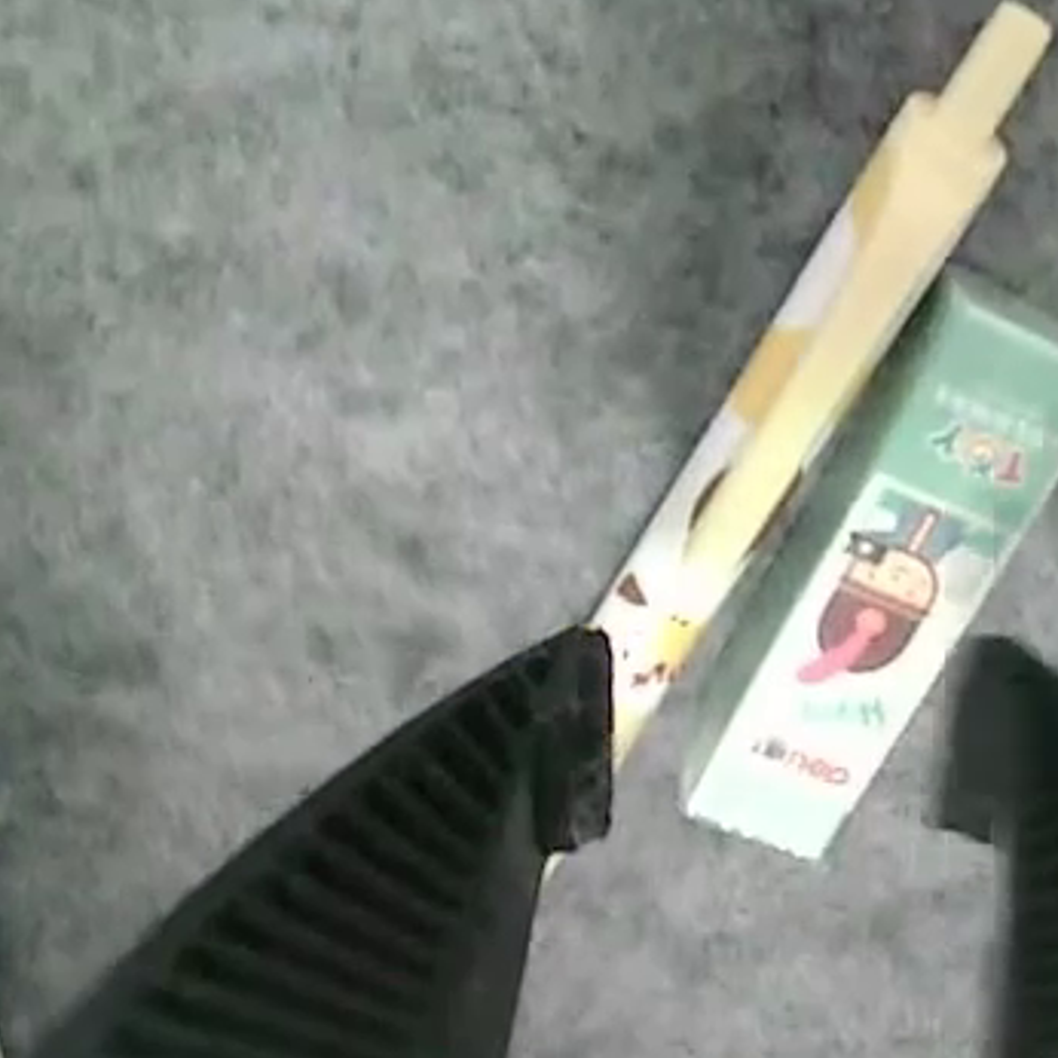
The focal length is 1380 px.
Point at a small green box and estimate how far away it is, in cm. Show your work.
Pixel: (967, 423)
Endpoints: (715, 824), (1041, 317)
Apparent size = sqrt((1041 - 715)^2 + (824 - 317)^2) = 603 px
True size: about 5.9 cm
Distance from the camera = focal length * true size / apparent size = 1380 * 5.9 / 603 = 13.5 cm
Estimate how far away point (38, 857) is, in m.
0.16
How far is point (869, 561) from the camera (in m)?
0.13
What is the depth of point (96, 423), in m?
0.14
